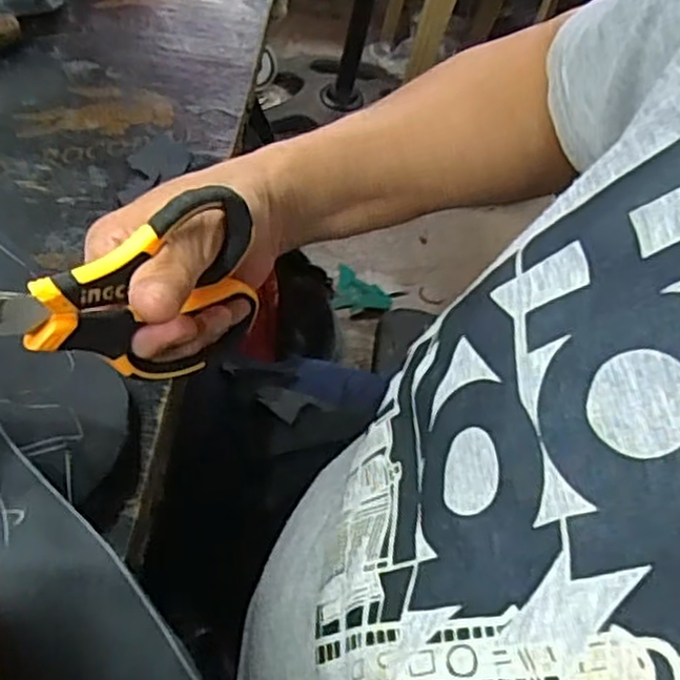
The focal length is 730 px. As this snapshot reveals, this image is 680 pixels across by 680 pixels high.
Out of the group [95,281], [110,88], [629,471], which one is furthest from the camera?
[110,88]

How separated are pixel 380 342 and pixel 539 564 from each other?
52.3 cm

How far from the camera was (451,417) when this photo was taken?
0.263 meters

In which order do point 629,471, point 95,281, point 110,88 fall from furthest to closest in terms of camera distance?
point 110,88 > point 95,281 > point 629,471

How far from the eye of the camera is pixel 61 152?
0.450 metres

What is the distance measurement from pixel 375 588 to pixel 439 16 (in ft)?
5.092

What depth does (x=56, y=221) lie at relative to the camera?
16.29 inches

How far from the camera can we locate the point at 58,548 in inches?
8.61

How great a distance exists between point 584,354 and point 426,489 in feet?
0.254

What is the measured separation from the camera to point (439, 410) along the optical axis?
0.269m

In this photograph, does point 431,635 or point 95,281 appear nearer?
point 431,635

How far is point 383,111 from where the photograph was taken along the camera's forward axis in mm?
372

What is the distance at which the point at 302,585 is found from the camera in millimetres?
350

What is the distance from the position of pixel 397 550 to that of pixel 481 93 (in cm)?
22.7

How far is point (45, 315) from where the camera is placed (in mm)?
259

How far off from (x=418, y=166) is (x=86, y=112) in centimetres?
24.8

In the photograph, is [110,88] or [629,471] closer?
[629,471]

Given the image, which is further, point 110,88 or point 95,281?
point 110,88

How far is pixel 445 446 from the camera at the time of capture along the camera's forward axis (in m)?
0.263

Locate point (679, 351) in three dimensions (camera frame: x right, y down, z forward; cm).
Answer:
(8.2, 0.2, 20.0)

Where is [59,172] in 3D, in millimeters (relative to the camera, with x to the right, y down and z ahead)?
(-181, -108, 438)

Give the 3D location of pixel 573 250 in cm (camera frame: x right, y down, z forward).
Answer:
(7.0, -2.9, 24.2)

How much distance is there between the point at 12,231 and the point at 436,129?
0.808 feet
